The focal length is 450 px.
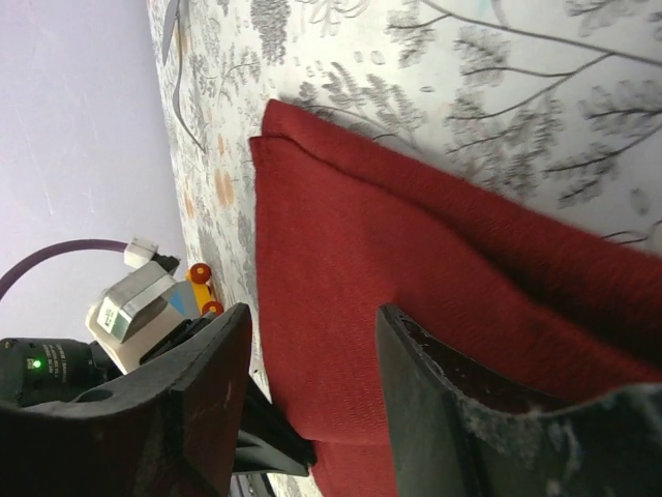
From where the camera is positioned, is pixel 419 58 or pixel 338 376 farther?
pixel 338 376

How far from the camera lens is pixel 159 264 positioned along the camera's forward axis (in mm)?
291

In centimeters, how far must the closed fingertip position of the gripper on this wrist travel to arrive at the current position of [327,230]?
5.4

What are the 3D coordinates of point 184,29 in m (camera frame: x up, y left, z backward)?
(0.217, 0.145, -0.439)

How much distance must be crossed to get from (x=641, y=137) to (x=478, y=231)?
0.149 ft

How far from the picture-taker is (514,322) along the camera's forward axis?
0.112 metres

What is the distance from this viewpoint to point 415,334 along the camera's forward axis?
0.357ft

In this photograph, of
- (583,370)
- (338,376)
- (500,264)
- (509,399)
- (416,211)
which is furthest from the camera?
(338,376)

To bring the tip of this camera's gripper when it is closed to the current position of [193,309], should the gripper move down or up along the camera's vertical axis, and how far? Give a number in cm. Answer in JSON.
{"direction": "down", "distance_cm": 5.9}

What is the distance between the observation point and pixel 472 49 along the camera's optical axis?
11.6cm

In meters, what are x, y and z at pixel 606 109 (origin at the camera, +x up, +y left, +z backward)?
(0.027, -0.054, -0.089)

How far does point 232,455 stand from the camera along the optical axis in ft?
0.371

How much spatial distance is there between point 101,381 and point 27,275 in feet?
1.935

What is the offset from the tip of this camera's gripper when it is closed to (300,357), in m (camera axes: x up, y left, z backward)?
(-0.041, 0.011, -0.101)

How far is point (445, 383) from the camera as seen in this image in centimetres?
7.9

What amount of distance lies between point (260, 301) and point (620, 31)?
22.4cm

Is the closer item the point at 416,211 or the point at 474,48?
the point at 474,48

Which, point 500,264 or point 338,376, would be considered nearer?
point 500,264

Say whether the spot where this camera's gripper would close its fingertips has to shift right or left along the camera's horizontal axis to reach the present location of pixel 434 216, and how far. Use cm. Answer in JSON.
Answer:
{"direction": "right", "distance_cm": 3.7}

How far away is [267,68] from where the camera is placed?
253 mm

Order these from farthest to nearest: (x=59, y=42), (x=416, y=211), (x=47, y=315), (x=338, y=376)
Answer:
(x=47, y=315) > (x=59, y=42) > (x=338, y=376) > (x=416, y=211)

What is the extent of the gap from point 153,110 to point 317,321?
667 mm

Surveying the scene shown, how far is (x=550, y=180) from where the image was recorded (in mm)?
103

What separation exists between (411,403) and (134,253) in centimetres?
24.8

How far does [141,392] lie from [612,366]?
0.295 feet

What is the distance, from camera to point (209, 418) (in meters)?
0.090

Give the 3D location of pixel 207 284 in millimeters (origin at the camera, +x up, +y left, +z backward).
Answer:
(-52, 179, -639)
